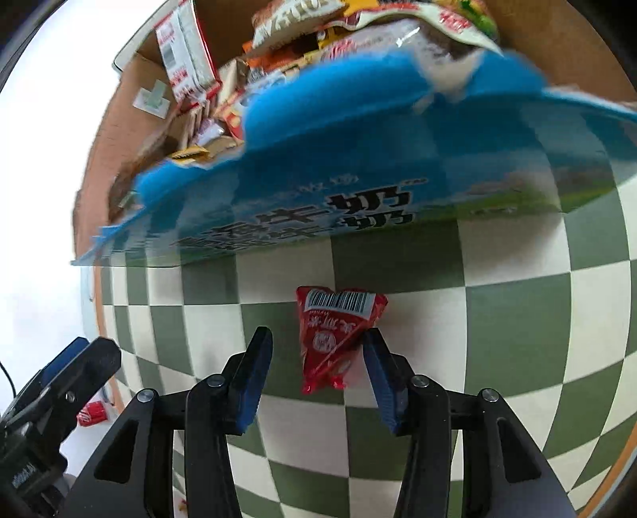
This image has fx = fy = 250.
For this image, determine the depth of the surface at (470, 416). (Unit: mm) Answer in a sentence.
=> Its depth is about 62 mm.
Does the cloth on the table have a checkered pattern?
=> Yes, it has green and white checks.
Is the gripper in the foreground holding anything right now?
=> No, nothing yet
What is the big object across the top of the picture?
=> It is an open cardboard box with a blue printed side, filled with packaged snacks.
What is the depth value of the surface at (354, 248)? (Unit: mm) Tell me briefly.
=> Estimated at 151 mm.
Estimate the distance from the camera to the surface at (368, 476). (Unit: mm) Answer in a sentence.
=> The depth is 143 mm.
